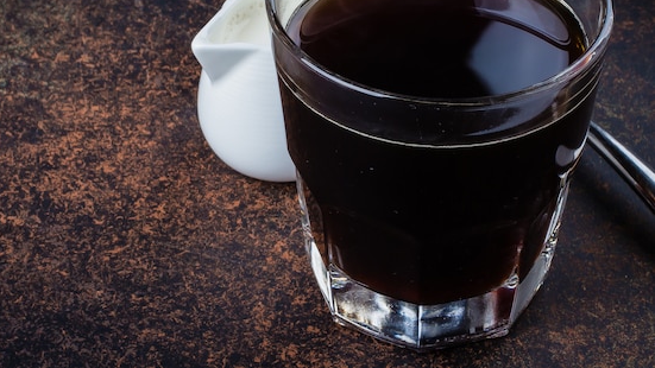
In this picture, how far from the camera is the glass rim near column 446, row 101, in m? ~0.36 metres
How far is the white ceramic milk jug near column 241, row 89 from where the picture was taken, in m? ~0.46 metres
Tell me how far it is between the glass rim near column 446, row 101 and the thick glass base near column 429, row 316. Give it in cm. ~9 centimetres
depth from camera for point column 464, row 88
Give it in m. ~0.38 metres
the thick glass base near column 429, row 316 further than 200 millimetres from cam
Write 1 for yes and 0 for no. 1
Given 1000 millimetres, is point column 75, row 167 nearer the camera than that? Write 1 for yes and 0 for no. 1
